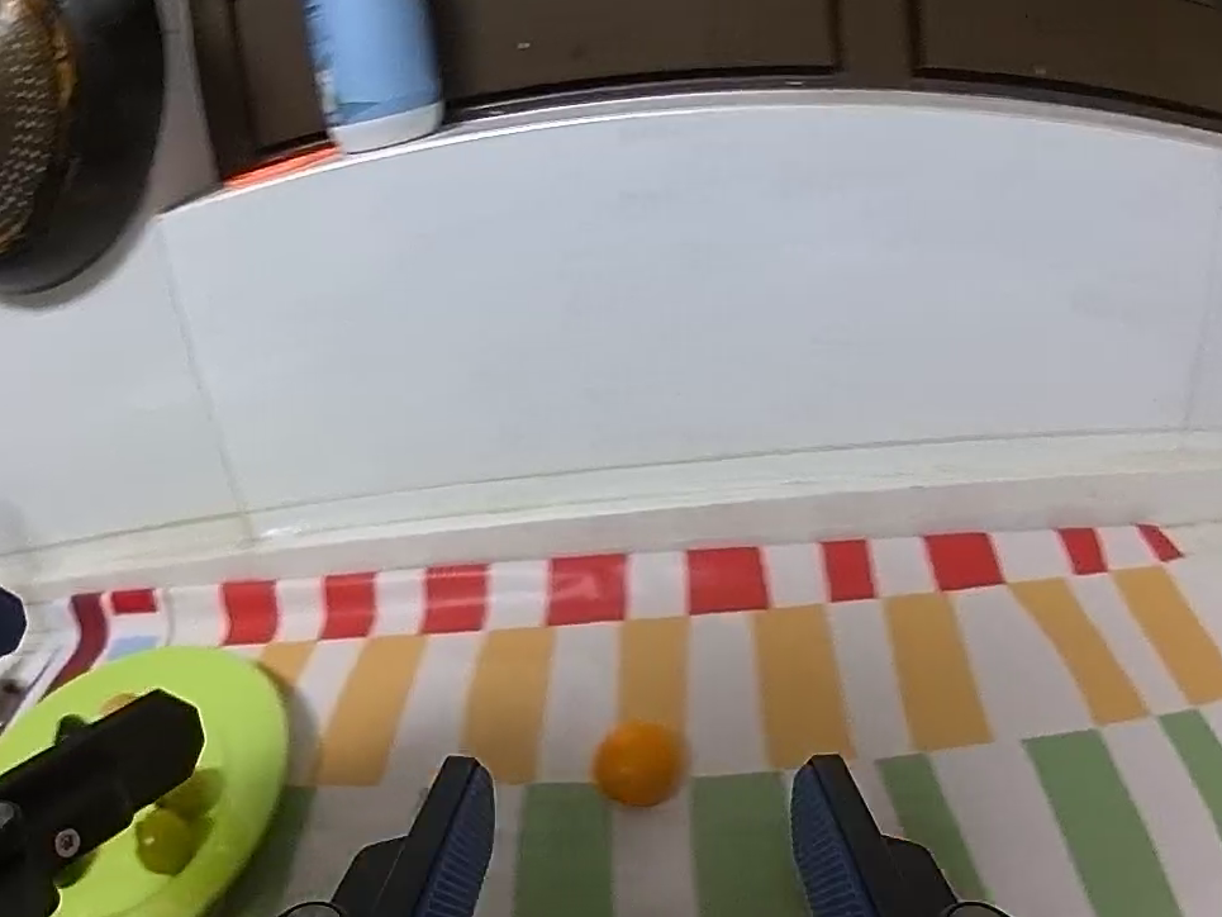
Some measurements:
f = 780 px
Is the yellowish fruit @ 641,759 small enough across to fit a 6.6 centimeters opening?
Yes.

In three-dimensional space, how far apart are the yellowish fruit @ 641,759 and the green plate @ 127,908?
Roughly 23.5 centimeters.

